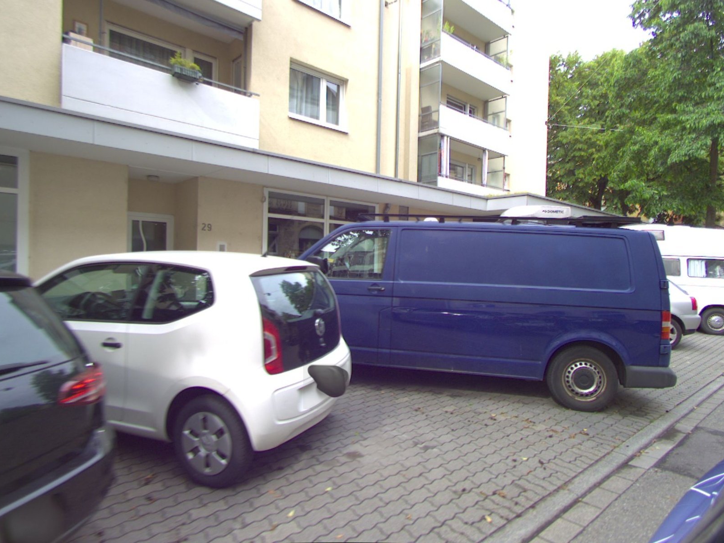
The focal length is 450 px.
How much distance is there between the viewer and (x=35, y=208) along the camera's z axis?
24.2 ft

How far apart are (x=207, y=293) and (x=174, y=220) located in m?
8.00

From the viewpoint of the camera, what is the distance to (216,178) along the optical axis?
31.5 ft

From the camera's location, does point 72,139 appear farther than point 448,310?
Yes

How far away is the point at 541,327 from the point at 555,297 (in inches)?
13.4

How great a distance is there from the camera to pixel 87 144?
691cm

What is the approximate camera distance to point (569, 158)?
3114 cm

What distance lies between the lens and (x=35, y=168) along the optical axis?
290 inches

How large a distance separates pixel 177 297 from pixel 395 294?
2.49 meters

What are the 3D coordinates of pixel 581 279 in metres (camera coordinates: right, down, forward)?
(2.30, 0.08, 4.82)

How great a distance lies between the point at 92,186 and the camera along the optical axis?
7.95 meters

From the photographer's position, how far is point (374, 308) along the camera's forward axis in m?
5.08

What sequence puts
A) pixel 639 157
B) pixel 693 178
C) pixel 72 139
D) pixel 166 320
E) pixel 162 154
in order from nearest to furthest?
pixel 166 320 → pixel 72 139 → pixel 162 154 → pixel 693 178 → pixel 639 157

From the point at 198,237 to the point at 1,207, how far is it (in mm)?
3343

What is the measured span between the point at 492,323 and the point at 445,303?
520 mm

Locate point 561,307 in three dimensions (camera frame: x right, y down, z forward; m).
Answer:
(2.09, 0.36, 4.81)

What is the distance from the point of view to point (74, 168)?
7760 millimetres

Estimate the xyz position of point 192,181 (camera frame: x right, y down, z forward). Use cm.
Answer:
(-368, -187, 956)

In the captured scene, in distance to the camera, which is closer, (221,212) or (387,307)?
(387,307)

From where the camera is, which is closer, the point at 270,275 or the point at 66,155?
the point at 270,275

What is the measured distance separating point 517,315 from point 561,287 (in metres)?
0.54

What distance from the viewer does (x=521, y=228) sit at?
5012mm

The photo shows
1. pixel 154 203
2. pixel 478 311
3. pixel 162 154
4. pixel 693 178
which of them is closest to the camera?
pixel 478 311
